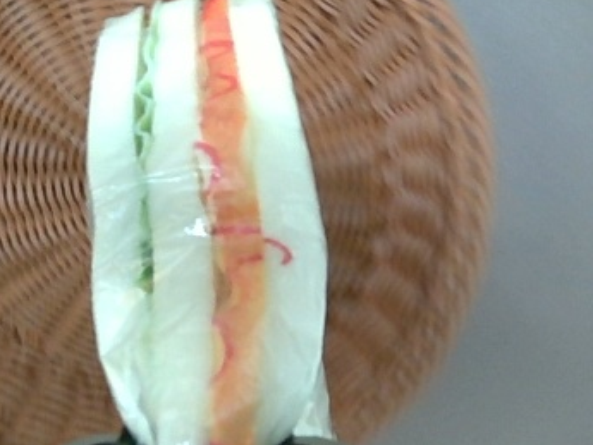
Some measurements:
<question>Between the surface at <533, 389> and the surface at <299, 40>, which is at greater depth?</question>
<answer>The surface at <533, 389></answer>
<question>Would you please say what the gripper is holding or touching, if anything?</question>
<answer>The gripper seems to be at the bottom edge, holding or touching the wrapped sandwich.</answer>
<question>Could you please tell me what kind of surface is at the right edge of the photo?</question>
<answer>A plain grey surface.</answer>
<question>Depth reading at the surface at <332, 52>? Report lengths in mm.</question>
<answer>About 300 millimetres</answer>
<question>Tell me the distance from the viewpoint to the surface at <155, 193>. Report lengths in mm.</question>
<answer>About 141 millimetres</answer>
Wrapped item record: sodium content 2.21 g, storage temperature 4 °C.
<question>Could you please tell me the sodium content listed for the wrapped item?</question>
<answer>The listed sodium content is 2.21 g.</answer>
<question>Say which is nearer to the lens: the surface at <420, 2> or the sandwich seen at <203, 286>.</question>
<answer>The sandwich seen at <203, 286></answer>
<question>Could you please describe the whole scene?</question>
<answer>A sandwich in clear plastic wrap, with white bread, a green layer and an orange-red filling, is seen over a brown woven wicker basket. The basket rests on a plain grey surface, and dark tips show at the bottom edge of the photo.</answer>
